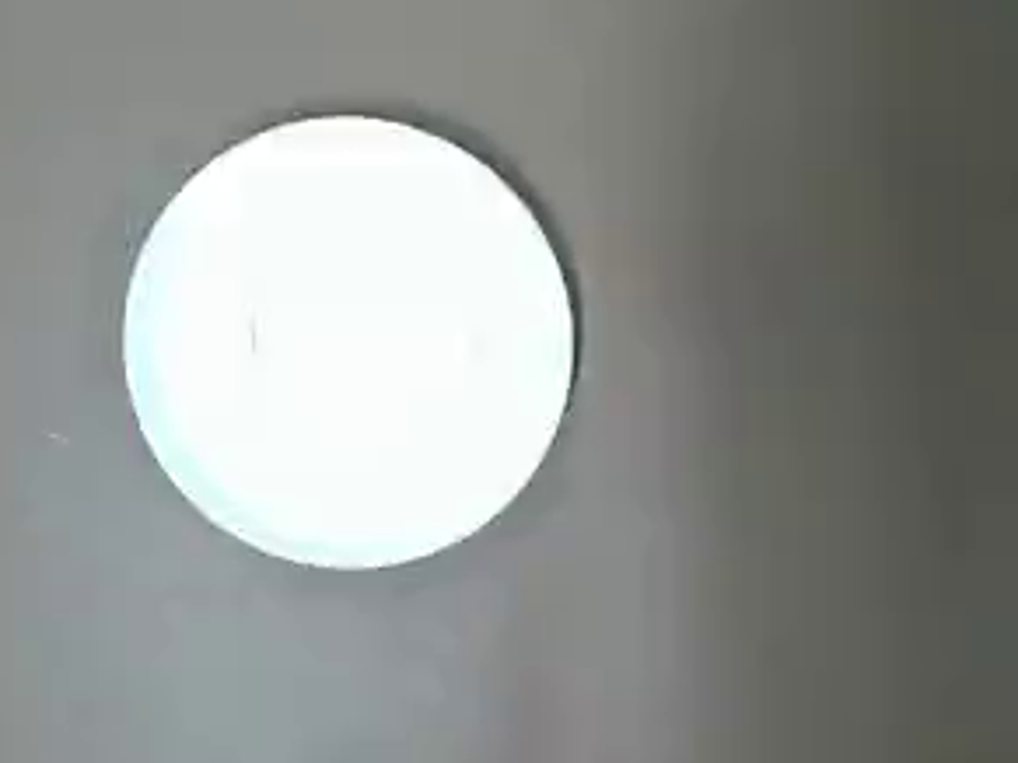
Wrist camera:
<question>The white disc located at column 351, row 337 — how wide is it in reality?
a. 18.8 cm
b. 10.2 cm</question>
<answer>a. 18.8 cm</answer>
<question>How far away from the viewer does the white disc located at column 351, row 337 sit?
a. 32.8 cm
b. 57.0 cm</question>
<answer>b. 57.0 cm</answer>
